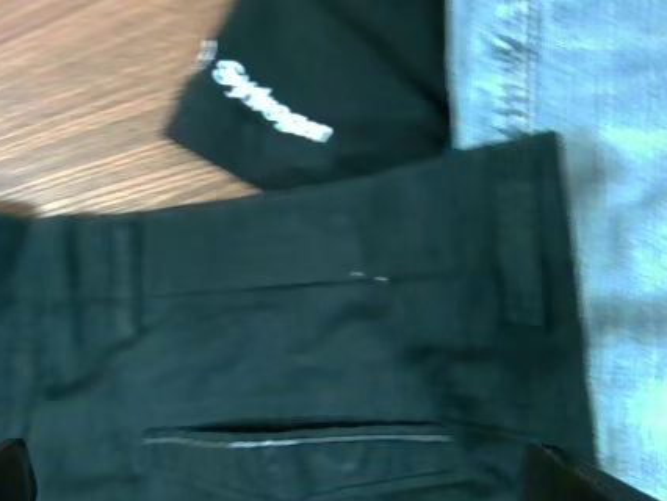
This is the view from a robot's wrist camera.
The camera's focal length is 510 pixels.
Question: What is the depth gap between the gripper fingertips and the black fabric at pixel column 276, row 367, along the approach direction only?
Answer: around 105 mm

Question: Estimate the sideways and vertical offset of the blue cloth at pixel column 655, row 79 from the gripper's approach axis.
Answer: 114 mm right, 63 mm up

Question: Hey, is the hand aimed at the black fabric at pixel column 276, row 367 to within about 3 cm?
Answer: no

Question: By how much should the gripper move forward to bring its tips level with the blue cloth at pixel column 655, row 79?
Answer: around 97 mm

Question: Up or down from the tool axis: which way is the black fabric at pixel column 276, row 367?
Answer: down

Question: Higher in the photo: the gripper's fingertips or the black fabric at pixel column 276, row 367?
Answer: the black fabric at pixel column 276, row 367

